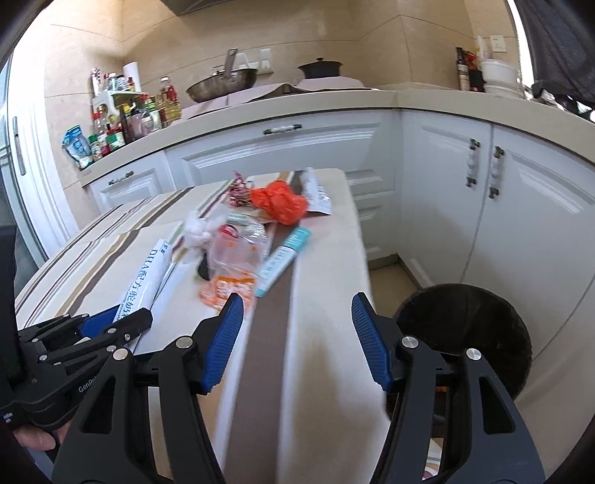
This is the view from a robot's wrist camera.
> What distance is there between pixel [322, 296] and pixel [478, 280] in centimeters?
55.5
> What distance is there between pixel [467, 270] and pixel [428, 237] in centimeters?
20.9
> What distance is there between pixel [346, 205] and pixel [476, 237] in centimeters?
42.7
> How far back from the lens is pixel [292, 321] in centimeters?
15.6
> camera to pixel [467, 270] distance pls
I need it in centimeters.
51.6
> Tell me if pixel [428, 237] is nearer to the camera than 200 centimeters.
Yes.
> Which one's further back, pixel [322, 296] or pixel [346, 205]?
pixel [346, 205]
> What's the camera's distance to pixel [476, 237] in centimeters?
46.2
